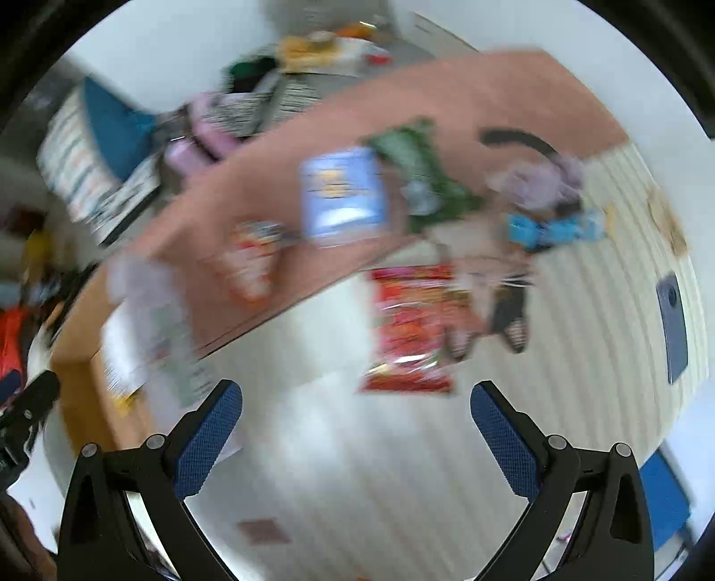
[request] Point to a red snack bag, then give the depth in meters.
[reply] (411, 330), 0.230 meters
[request] Please report the distance between the lens and the spot at pixel (528, 222). [meters]
[reply] Depth: 0.219 meters.
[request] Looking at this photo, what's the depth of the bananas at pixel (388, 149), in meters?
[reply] No bananas in view, so I can't say.
[request] Which would the camera see as farther away: the spot at pixel (547, 202) or the spot at pixel (248, 181)?
[reply] That would be the spot at pixel (248, 181).
